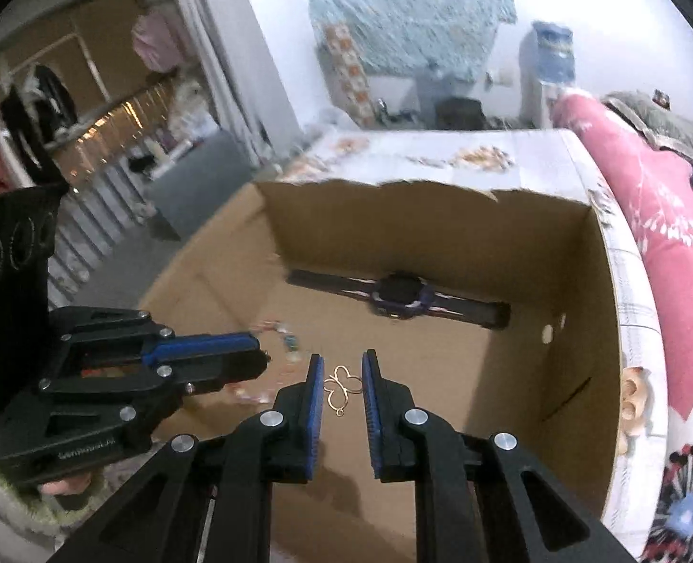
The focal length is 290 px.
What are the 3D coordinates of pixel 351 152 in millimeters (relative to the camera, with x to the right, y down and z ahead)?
(10, -250, 533)

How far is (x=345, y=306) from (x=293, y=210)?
10.5cm

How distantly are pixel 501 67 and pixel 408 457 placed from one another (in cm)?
208.0

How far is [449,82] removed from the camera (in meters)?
1.463

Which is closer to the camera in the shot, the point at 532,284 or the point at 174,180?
the point at 532,284

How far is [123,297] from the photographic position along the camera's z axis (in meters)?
1.287

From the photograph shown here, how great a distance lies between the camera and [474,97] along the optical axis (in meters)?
1.518

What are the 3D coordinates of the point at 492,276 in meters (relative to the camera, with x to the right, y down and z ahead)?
(0.120, -0.004, 0.221)

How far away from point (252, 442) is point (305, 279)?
0.259m

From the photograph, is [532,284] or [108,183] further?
[108,183]

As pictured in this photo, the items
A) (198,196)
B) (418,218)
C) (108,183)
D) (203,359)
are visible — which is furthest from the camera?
(108,183)

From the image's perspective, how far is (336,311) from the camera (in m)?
0.284

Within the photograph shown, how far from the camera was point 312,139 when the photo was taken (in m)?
1.596

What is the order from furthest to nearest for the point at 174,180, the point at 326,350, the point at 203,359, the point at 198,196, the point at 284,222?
the point at 198,196 > the point at 174,180 > the point at 284,222 > the point at 326,350 > the point at 203,359

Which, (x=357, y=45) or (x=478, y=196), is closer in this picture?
(x=478, y=196)

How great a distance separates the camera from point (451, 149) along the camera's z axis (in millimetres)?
460

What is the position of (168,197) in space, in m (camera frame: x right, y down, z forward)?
(-0.912, -0.443, 1.273)

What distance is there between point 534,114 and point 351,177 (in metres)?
1.741

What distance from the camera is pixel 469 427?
18.1cm

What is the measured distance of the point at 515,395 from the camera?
18.4cm

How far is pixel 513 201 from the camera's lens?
0.171 meters

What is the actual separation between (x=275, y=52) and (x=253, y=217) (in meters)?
1.645

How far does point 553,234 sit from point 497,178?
0.246 m
